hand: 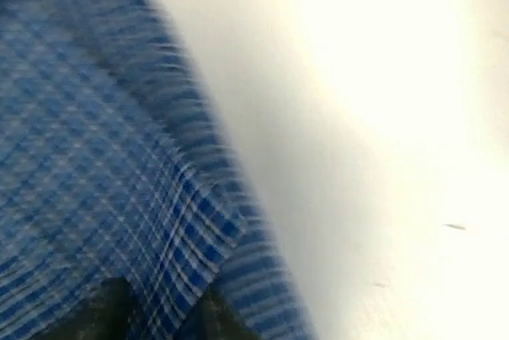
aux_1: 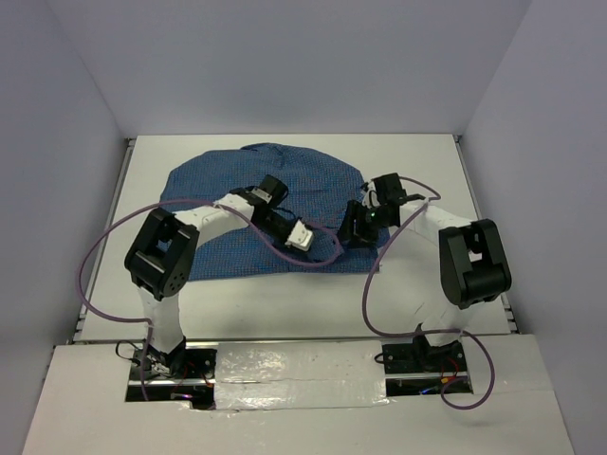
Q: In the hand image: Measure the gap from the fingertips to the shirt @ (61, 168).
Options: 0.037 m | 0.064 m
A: 0.064 m
